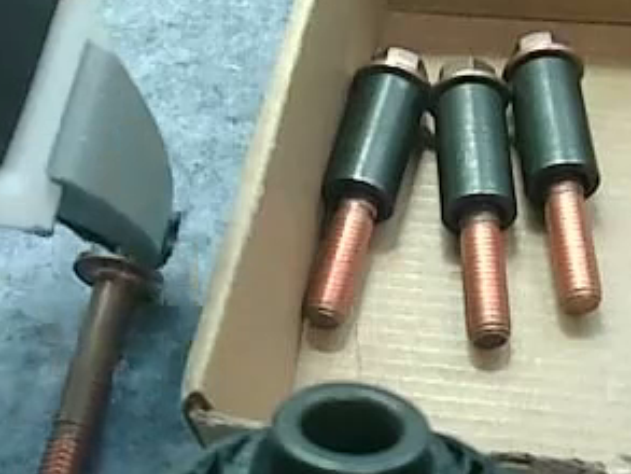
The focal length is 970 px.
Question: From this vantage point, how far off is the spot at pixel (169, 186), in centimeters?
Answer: About 19.5 cm

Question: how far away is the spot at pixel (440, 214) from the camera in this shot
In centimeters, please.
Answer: About 23.8 cm

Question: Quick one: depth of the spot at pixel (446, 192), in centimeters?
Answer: About 22.6 cm

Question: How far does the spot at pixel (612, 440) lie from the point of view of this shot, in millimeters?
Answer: About 199 mm

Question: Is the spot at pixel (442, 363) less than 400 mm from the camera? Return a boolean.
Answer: True

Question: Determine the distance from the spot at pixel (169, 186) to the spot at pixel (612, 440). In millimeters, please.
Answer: About 105 mm

